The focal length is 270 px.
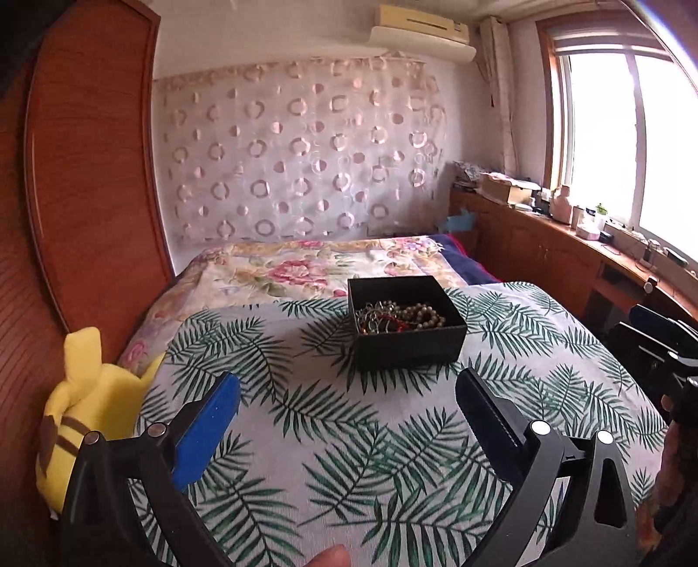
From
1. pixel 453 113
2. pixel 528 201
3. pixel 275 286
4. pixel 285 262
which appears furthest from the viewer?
pixel 453 113

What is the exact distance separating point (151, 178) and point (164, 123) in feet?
3.667

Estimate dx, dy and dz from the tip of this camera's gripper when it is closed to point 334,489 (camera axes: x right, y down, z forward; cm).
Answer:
(-1.2, 12.7, 5.2)

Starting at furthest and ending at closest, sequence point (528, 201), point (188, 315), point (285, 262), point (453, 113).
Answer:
1. point (453, 113)
2. point (528, 201)
3. point (285, 262)
4. point (188, 315)

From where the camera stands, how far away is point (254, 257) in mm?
1294

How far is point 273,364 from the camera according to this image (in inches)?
12.40

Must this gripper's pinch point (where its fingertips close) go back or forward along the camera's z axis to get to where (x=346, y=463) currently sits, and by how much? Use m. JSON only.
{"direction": "forward", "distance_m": 0.075}

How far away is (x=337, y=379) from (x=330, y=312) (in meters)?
0.136

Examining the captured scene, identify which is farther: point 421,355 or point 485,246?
point 485,246

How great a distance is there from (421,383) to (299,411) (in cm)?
13.7

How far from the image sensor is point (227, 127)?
61.69 inches

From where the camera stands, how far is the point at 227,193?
1833mm

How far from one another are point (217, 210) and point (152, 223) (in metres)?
0.987

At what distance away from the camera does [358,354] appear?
0.940ft

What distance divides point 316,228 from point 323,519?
2.107m

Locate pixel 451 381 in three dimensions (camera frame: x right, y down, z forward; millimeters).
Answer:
(119, 98, 284)

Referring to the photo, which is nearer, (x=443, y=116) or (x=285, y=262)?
(x=285, y=262)

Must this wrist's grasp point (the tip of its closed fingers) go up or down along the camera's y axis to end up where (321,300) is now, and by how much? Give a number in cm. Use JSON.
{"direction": "up", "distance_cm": 2.9}

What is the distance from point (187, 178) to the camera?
169.1 centimetres

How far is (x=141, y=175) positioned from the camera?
818mm

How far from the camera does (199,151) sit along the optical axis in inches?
63.18

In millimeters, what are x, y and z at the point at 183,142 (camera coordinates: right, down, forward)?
(-1281, -1196, 1533)

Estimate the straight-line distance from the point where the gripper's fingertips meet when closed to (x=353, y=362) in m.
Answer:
0.192

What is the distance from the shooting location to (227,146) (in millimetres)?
1646

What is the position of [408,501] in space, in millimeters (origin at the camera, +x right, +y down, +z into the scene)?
(50, 168, 170)

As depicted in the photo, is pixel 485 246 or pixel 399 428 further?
pixel 485 246

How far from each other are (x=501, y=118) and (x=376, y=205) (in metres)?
1.324
